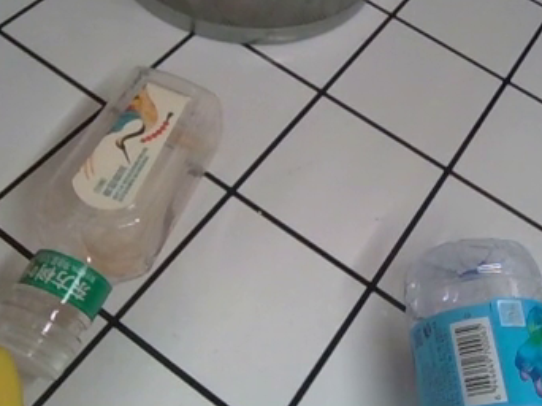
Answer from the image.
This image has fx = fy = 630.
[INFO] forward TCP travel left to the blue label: 13.7 centimetres
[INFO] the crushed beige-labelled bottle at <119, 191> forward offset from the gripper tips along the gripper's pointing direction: 19.3 centimetres
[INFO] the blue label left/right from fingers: 7.2 centimetres to the right
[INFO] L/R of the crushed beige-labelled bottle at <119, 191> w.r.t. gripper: Left
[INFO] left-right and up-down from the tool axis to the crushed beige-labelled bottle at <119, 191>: 9.9 centimetres to the left and 7.9 centimetres down
